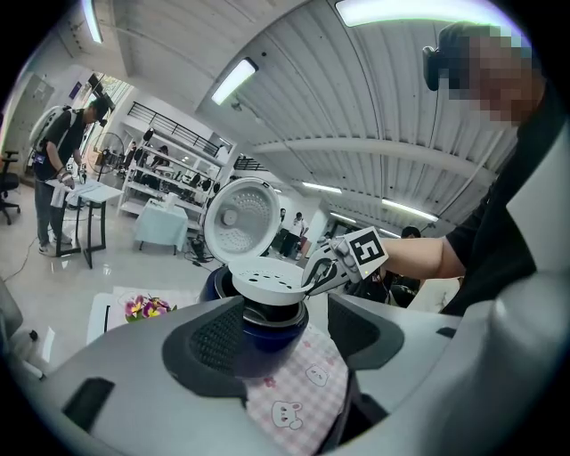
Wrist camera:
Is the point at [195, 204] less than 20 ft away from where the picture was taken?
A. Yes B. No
A.

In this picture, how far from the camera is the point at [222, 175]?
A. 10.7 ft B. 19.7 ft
A.

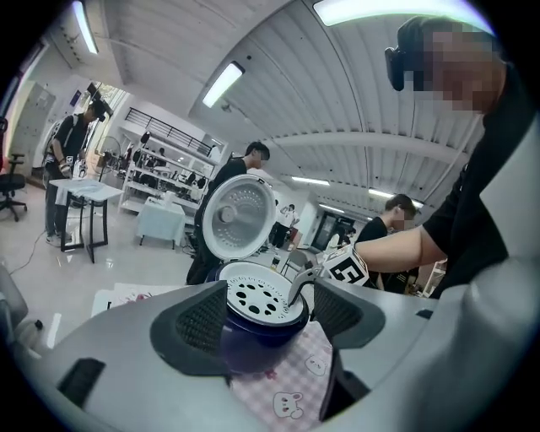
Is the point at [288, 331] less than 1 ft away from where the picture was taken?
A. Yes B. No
A.

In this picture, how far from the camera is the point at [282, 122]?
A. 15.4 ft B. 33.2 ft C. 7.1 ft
C.

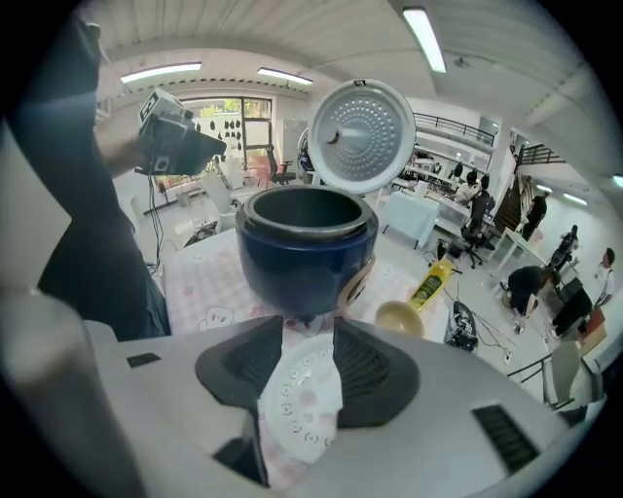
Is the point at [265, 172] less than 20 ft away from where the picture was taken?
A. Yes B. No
A.

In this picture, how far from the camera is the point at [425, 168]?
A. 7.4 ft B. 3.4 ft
A.

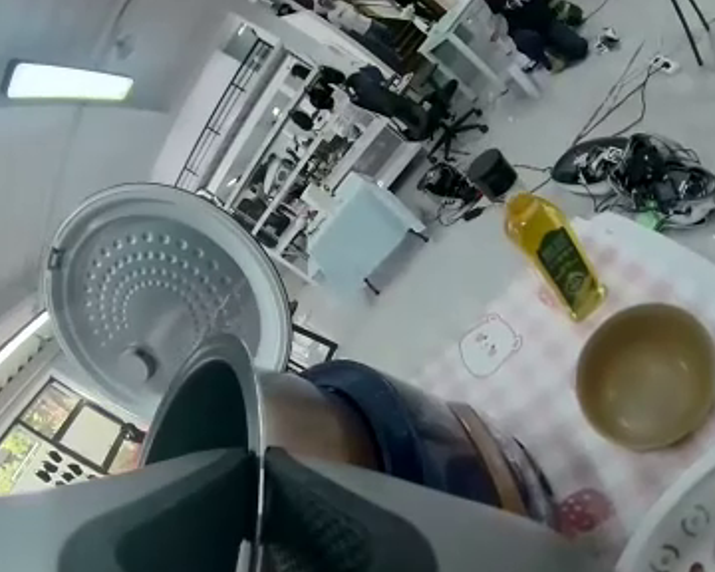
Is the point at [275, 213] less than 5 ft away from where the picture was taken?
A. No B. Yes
A.

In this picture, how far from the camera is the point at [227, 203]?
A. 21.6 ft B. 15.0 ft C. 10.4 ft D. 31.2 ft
C.

